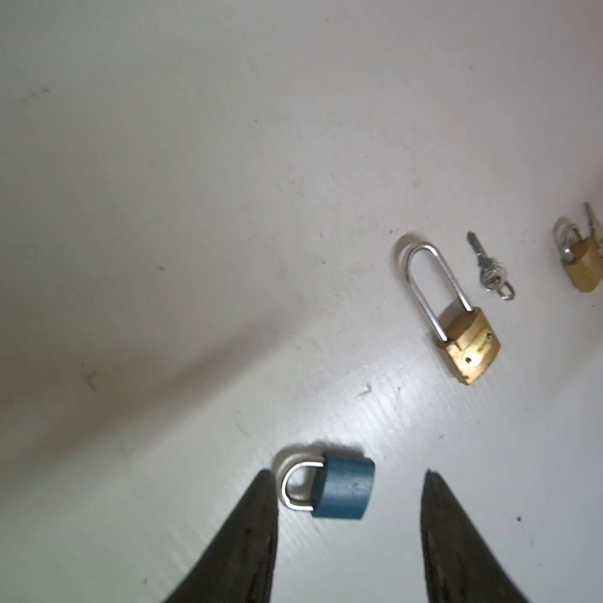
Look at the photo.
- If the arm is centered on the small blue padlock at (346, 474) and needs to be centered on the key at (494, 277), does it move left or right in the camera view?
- Right.
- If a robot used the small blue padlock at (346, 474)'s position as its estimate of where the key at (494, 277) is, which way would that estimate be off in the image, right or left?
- Left.
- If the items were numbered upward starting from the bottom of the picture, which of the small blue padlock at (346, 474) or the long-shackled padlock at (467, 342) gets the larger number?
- The long-shackled padlock.
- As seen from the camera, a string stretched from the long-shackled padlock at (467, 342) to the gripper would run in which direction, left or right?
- Left.
